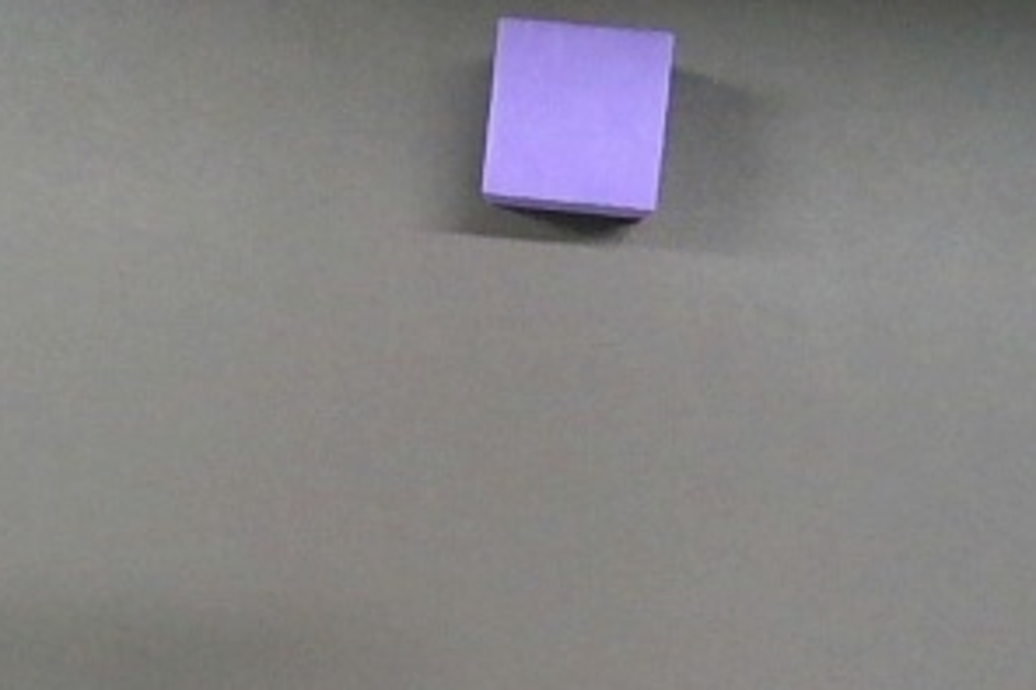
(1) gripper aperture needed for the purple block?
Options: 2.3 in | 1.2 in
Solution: 2.3 in
